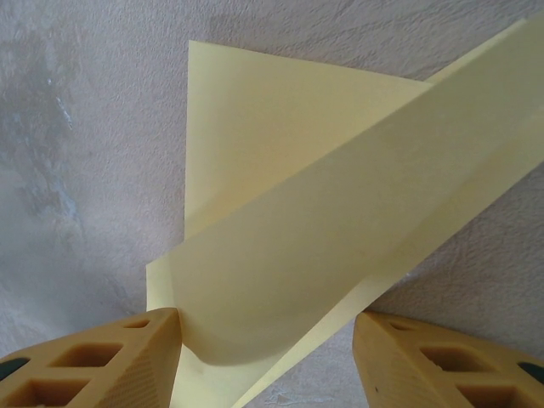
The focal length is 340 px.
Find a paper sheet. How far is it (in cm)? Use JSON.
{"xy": [265, 272], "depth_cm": 9.0}
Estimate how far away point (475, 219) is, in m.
0.067
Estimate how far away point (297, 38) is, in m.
0.072
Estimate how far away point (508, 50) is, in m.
0.055
